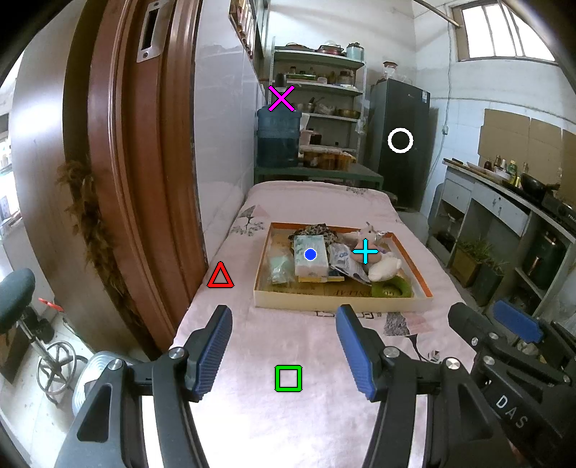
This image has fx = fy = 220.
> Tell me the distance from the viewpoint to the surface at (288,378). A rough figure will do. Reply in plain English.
In camera coordinates, the surface at (288,378) has a depth of 229mm.
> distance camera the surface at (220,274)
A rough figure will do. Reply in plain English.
Along the camera's viewing axis, the surface at (220,274) is 390mm out.
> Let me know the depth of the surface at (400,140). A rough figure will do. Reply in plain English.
The depth at the surface at (400,140) is 1922mm.
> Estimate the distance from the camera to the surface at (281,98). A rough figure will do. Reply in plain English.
The camera sees the surface at (281,98) at a depth of 1074mm.
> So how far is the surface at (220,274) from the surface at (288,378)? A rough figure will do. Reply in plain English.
The 3D distance between the surface at (220,274) and the surface at (288,378) comes to 229mm.
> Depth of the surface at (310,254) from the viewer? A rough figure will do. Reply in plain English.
In camera coordinates, the surface at (310,254) has a depth of 355mm.
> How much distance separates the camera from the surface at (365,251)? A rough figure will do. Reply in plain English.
From where the picture was taken, the surface at (365,251) is about 349mm away.
